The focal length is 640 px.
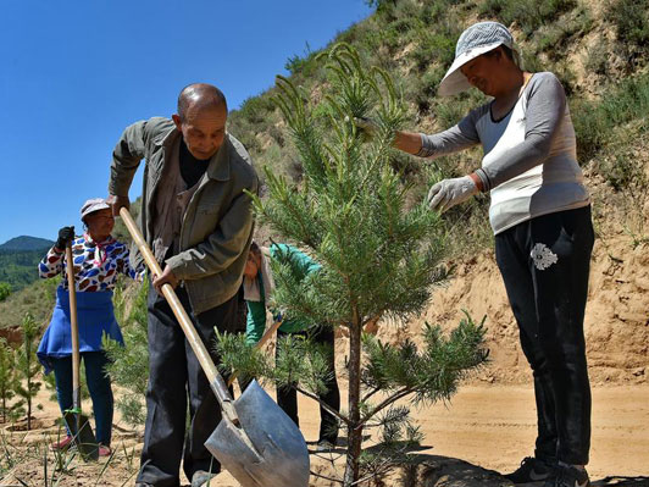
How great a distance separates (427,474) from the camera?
3158 mm

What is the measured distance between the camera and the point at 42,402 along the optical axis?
9.63m

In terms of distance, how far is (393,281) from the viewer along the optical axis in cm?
278

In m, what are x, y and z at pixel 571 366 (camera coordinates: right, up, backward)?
(0.98, -0.49, -2.54)

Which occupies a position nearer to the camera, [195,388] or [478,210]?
[195,388]

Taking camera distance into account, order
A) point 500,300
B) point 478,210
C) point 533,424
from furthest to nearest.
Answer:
point 478,210
point 500,300
point 533,424

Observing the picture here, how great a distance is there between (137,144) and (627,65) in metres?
8.75

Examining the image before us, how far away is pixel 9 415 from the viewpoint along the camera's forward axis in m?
7.41

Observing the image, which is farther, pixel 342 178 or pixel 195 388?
pixel 195 388

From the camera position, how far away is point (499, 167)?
2.47 metres

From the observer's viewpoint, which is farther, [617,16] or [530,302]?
[617,16]

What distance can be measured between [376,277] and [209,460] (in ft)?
4.76

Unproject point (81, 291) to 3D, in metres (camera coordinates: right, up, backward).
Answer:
(-1.81, -0.35, -4.71)

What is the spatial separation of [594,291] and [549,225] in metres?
4.65

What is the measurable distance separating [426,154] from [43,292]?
23.8 metres

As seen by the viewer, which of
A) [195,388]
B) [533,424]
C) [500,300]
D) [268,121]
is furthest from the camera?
[268,121]

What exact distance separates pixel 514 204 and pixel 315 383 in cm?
118

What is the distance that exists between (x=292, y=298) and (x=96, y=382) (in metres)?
2.42

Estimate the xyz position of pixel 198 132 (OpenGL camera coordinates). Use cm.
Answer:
(-60, 53, -305)

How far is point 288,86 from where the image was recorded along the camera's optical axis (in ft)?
9.21

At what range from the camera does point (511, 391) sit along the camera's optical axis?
22.3 ft

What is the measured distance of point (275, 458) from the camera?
247cm

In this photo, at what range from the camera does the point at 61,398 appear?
4.58 metres
